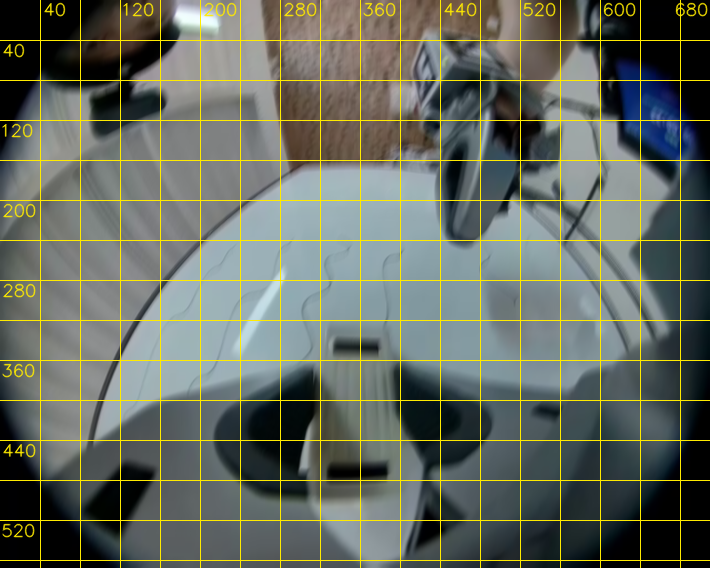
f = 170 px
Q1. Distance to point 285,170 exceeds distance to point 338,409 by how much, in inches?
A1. 70.7 in

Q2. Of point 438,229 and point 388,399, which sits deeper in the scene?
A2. point 438,229

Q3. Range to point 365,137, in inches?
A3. 60.2 in

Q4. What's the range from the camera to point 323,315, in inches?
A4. 6.9 in

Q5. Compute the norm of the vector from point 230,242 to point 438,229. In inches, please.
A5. 15.9 in

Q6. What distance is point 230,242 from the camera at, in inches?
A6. 11.3 in

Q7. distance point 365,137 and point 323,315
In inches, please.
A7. 83.6 in

